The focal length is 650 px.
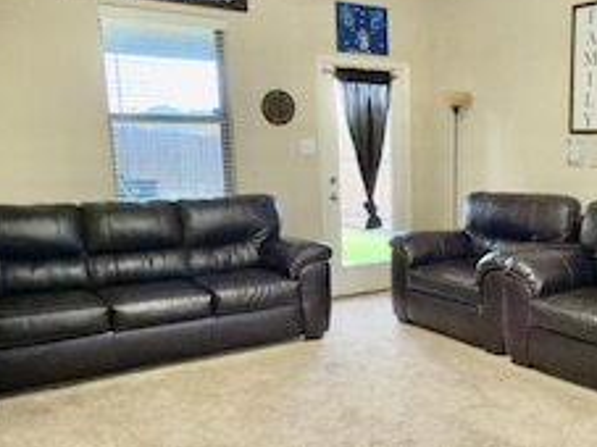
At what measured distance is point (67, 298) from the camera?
4.08 metres

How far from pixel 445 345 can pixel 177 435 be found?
181cm

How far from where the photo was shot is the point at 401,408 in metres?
3.17

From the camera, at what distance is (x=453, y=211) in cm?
581

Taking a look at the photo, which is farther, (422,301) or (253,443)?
(422,301)

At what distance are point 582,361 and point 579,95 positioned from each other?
6.88ft

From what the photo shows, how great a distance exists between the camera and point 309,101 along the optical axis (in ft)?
18.1

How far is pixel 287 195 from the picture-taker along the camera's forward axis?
18.1 feet

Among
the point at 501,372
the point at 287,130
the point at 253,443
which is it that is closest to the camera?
the point at 253,443

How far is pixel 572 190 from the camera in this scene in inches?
177

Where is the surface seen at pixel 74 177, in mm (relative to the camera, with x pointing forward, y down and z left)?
(4965, -285, 1388)

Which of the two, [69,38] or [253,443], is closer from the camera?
[253,443]

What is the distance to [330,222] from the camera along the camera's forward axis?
5.71 m

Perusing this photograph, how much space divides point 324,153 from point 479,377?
266cm

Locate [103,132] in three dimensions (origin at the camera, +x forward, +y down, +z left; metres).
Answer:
(4.98, -0.59, 1.21)

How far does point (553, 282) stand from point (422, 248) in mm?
1255

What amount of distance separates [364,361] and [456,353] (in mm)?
588

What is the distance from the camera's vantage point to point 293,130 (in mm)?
5481

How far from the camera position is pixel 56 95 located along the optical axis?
4.85 m

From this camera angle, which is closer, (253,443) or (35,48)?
(253,443)

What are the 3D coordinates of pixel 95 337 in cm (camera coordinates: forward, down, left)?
(394, 64, 102)

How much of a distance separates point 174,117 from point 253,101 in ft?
1.92

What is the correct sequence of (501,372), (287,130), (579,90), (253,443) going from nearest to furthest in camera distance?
(253,443) < (501,372) < (579,90) < (287,130)
